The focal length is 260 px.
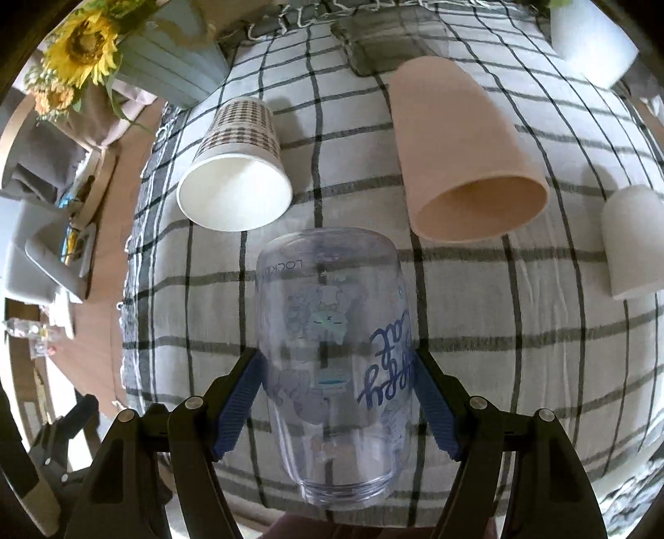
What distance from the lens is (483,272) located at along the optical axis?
13.2 cm

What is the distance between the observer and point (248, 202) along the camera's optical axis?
5.92 inches

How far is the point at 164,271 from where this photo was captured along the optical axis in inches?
7.96

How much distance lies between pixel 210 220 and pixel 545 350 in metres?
0.235

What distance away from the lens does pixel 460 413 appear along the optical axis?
67mm

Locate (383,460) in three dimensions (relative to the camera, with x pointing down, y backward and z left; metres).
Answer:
(0.075, -0.088, -0.020)

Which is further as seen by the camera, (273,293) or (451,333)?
(451,333)

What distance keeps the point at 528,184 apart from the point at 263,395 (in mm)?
202

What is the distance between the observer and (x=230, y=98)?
224 mm

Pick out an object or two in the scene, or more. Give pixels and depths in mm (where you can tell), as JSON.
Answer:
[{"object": "patterned paper cup", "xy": [236, 174], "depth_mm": 126}, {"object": "checked tablecloth", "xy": [518, 331], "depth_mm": 121}, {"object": "small white cup", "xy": [633, 245]}, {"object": "white pot", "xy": [589, 37]}, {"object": "clear plastic cup", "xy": [332, 353]}, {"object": "tan cup", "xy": [461, 153], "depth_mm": 81}]

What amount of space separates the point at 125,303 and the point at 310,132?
0.268m

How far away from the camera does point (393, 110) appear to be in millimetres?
123

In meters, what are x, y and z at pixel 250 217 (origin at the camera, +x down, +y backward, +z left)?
(-0.047, -0.165, 0.058)

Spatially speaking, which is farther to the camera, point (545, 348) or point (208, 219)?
point (208, 219)

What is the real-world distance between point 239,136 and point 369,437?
165 millimetres

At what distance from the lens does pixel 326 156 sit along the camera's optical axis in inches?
6.74

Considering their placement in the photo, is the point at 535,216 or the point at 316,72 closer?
the point at 535,216

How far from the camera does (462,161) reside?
0.080 m
